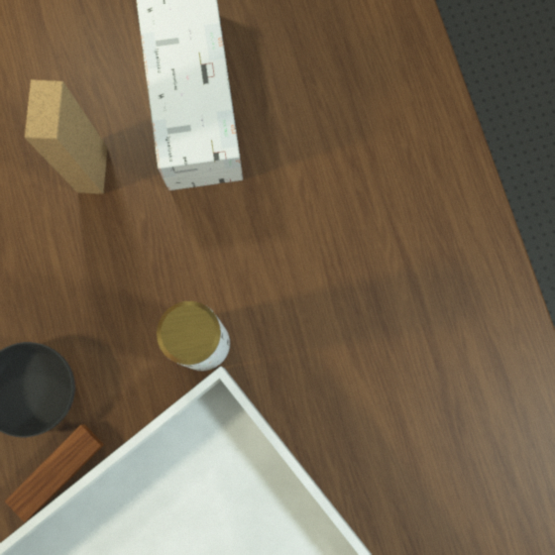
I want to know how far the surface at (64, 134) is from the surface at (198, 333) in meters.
0.200
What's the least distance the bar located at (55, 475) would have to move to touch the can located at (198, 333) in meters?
0.110
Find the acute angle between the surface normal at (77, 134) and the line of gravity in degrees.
90
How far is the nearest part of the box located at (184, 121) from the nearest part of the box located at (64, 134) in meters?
0.057
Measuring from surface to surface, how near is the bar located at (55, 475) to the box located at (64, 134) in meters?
0.232
